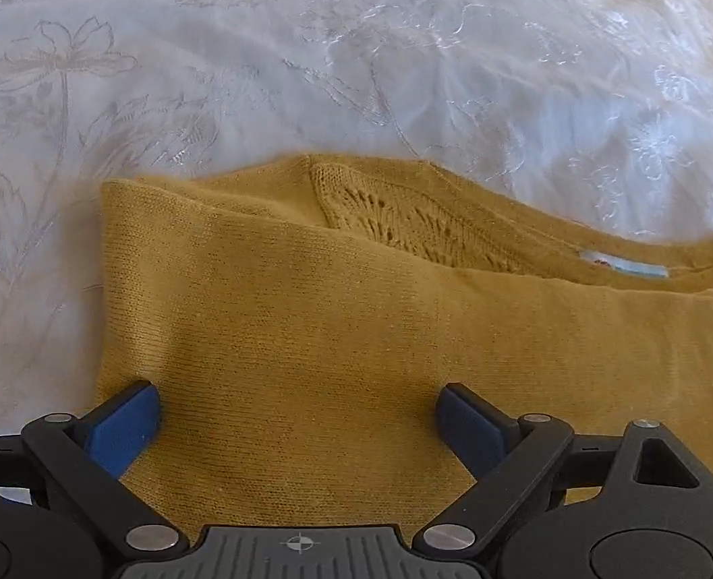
The distance between the lens and the point at 405,40 is 0.24m.
distance from the point at 162,151 to the point at 558,422 is roughly 0.16m
Between the point at 425,58 and the point at 560,98, the distance is 0.08m.
Of the point at 191,96 and the point at 560,98, the camera is farther from the point at 560,98.
The distance from the camera to the point at 564,288 minus the distance to the point at 558,422 comes out to 0.09m.
